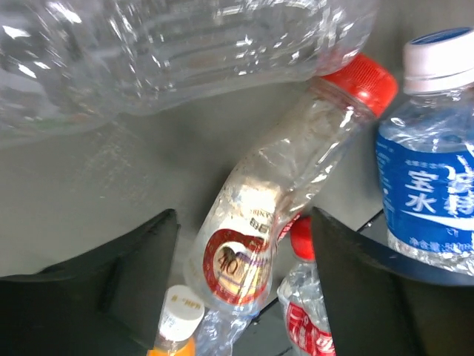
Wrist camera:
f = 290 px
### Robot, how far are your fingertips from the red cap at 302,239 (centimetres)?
6.1cm

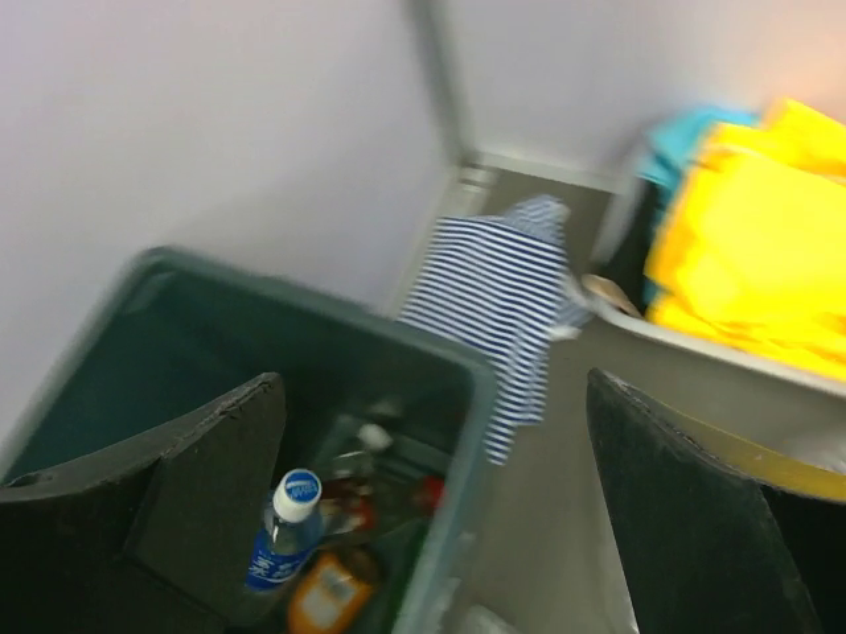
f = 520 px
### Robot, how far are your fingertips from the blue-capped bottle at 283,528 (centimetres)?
35.4cm

